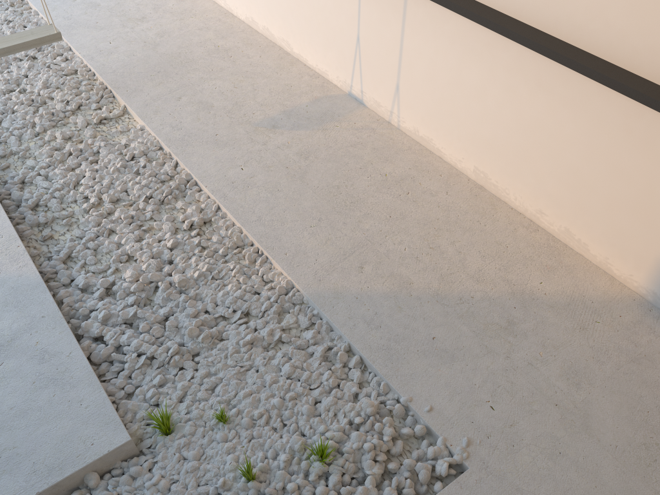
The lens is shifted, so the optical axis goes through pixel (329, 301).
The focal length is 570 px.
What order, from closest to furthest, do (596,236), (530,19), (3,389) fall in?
1. (3,389)
2. (530,19)
3. (596,236)

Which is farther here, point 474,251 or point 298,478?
point 474,251

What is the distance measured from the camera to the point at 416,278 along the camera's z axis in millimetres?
2360

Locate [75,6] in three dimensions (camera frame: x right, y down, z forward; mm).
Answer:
(-1836, -2126, 4099)

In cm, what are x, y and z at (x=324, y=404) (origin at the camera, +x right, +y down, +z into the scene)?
(-2, 36, 199)

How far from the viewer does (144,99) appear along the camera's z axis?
327 centimetres

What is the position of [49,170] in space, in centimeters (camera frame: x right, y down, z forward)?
(-142, -66, 288)

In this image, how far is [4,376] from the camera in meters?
1.99

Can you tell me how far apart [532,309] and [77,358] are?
1.73 meters

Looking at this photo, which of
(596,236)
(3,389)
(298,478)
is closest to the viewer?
(298,478)

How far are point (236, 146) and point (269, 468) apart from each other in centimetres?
178

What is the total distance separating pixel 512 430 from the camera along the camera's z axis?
1909 millimetres

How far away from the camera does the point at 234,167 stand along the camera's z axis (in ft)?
9.36

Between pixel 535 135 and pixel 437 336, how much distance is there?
0.95 m

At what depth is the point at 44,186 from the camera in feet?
9.22

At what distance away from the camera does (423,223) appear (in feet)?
8.46

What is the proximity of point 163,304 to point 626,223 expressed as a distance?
1.85 metres

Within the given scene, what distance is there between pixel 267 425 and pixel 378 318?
0.61 metres

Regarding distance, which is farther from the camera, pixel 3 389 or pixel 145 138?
pixel 145 138

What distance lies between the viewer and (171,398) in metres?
2.02

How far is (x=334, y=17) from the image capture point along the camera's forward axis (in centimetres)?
308

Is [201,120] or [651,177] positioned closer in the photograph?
[651,177]

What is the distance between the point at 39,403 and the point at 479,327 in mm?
1599
